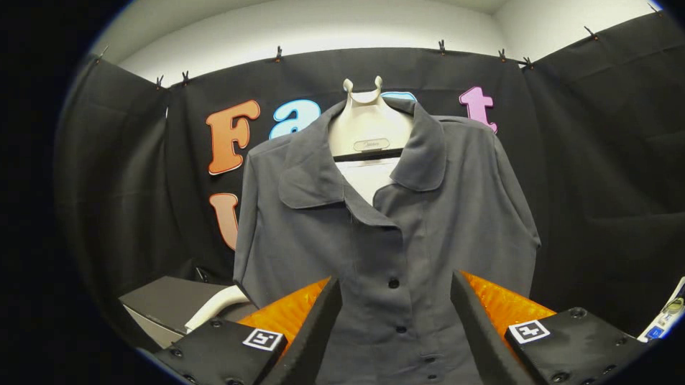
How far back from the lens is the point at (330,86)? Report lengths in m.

Approximately 0.944 metres

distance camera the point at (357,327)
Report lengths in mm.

Approximately 290 millimetres

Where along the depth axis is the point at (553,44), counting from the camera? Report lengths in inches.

Approximately 25.2 inches

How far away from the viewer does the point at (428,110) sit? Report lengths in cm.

Approximately 87.9 centimetres

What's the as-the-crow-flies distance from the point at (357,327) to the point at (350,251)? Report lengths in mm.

Approximately 140 millimetres

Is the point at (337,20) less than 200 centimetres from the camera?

Yep

